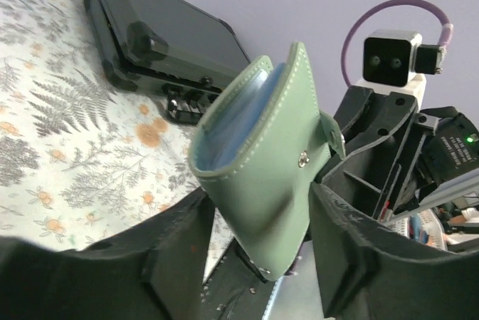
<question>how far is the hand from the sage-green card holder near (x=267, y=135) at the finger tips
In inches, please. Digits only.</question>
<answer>1.7</answer>
